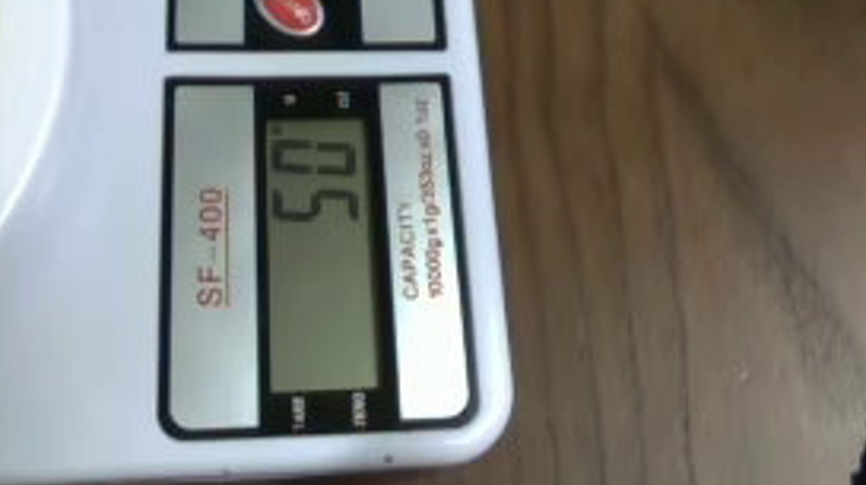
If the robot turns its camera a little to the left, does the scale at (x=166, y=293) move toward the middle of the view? yes
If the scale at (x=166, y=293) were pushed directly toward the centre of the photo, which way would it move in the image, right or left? right
